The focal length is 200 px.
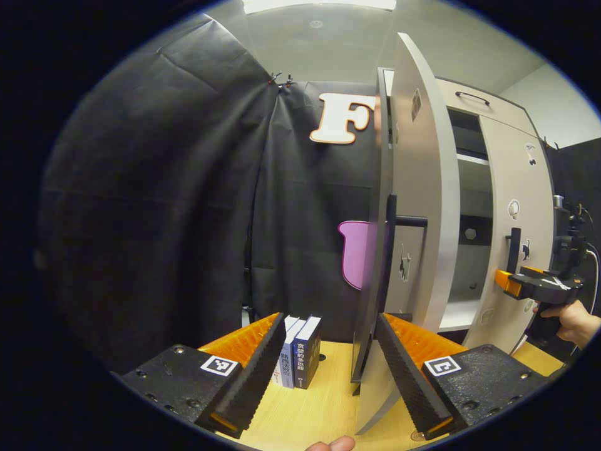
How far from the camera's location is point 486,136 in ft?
0.851

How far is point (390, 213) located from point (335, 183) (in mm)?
587

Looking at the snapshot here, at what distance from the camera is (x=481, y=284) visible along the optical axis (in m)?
0.478

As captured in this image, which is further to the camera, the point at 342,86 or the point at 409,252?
the point at 342,86

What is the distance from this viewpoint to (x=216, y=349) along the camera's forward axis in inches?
3.22

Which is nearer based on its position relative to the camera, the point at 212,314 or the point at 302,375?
the point at 302,375

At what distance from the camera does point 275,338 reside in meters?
0.109

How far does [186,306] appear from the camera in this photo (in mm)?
489

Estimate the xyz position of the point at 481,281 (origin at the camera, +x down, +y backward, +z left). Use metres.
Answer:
(0.237, -0.480, -0.648)

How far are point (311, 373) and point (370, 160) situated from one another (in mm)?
829

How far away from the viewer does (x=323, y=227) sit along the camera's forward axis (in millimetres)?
719

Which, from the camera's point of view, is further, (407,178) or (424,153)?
(407,178)

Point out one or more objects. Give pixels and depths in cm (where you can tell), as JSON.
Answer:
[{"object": "white shelf", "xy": [455, 319], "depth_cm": 32.2}, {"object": "pale wooden table", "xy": [321, 413]}, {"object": "light grey cabinet", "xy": [477, 188], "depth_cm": 47.7}]

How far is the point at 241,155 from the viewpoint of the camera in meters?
0.625

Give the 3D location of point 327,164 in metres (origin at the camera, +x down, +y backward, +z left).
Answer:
(-0.260, -0.712, -0.094)

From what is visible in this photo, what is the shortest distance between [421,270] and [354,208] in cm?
56.8

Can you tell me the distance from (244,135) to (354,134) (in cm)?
41.1

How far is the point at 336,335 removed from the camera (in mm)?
706
